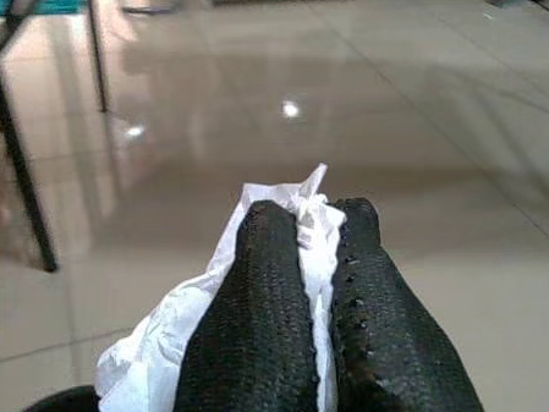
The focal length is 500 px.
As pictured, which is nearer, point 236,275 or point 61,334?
point 236,275

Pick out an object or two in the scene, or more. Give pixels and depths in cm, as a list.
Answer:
- crumpled white paper [153,369]: 8.3 cm

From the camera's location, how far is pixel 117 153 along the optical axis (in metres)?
1.236

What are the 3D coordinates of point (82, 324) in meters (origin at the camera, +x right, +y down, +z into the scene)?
(-0.356, 0.219, 0.905)

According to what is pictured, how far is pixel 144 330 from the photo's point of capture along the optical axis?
0.092 meters

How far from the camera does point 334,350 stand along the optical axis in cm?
6.5

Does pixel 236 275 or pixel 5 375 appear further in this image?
pixel 5 375

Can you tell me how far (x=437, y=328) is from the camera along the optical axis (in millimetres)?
65

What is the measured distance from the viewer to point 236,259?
7.3cm

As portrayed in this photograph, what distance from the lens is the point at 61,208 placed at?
1087 mm

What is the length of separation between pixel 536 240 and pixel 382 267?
1257 millimetres

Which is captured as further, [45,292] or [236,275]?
[45,292]

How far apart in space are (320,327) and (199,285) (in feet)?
0.109

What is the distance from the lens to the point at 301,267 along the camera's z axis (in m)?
0.074

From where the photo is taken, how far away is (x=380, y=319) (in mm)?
63

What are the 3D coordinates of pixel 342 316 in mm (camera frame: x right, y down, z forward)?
(9, 14, 65)

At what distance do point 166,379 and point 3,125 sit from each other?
78.2 cm

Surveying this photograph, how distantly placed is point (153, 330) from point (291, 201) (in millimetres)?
35
